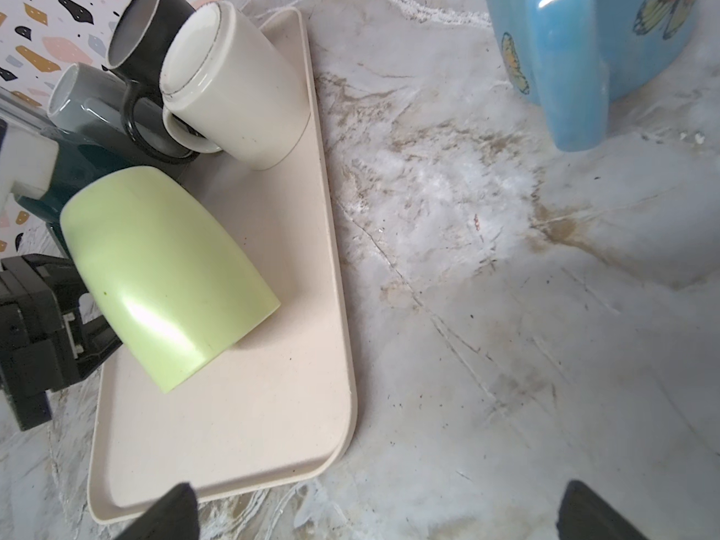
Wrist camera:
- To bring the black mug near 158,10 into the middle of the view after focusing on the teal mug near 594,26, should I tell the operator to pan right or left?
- left
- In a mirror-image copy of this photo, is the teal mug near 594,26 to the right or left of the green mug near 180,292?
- left
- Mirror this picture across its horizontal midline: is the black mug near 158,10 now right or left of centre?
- left
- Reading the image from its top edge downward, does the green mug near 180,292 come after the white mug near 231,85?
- yes
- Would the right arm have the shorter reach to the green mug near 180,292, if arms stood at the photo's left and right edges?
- no
